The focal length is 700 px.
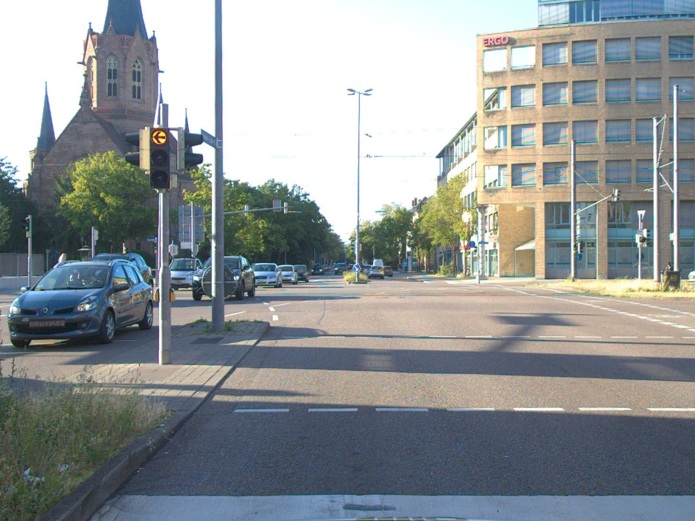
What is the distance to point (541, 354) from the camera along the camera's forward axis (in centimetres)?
1081

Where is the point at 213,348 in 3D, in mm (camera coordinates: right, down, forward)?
(-2202, 1386, 11641)

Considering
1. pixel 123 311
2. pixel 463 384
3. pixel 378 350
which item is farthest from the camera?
pixel 123 311

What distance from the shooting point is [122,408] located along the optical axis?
6.19 meters

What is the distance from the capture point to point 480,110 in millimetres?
66616

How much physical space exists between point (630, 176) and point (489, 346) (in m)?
56.4

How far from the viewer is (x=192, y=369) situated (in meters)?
9.56

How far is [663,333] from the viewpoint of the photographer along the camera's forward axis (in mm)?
13722

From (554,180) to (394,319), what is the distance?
5149 cm

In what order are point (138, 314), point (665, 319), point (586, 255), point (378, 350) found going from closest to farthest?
point (378, 350) → point (138, 314) → point (665, 319) → point (586, 255)

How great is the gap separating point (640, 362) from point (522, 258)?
2664 inches

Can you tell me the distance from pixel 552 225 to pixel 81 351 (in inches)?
2377

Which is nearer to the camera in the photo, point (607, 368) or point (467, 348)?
point (607, 368)

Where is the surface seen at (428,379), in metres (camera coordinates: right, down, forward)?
(1.00, 1.41, 8.72)

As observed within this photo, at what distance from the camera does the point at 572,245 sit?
2334 inches

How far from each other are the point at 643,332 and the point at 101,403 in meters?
11.3

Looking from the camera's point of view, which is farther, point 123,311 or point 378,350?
point 123,311

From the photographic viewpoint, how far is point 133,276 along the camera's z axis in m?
14.8

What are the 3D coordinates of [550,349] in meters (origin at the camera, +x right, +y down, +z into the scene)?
(3.31, 1.38, 11.33)

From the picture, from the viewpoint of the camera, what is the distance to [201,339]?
42.6 ft

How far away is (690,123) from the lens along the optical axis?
203ft

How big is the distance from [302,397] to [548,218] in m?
62.3

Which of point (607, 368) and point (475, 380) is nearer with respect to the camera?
point (475, 380)
